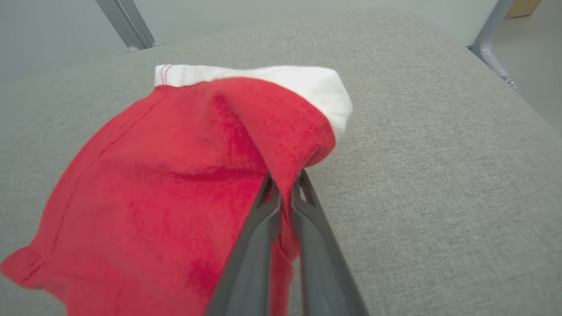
Prompt: The spot at 107,216 and the slanted grey metal leg at 492,25: which one is nearer to the camera?
Response: Pretty sure it's the spot at 107,216.

Prompt: Give me the range from the camera to the spot at 159,184.
Response: Looks like 13.5 centimeters.

Prompt: Can you tell how far the spot at 404,305 is from the camera?
Response: I'd estimate 12.4 centimeters.

Prompt: Is the spot at 516,263 in front of the spot at 69,87, as seen from the camera? Answer yes or no.
Response: Yes

Prompt: Guess how far the spot at 113,236 is from the lens.
Response: 12.5 centimeters, roughly.

Prompt: Let me check the distance from the slanted grey metal leg at 492,25 to the spot at 107,216.
Response: About 93.1 centimeters.

Prompt: How far is the spot at 283,54 from me, looking through this camera?
Response: Somewhere near 25.5 centimeters.

Prompt: What distance separates the spot at 516,263 from the spot at 69,87?
Response: roughly 43.7 centimeters

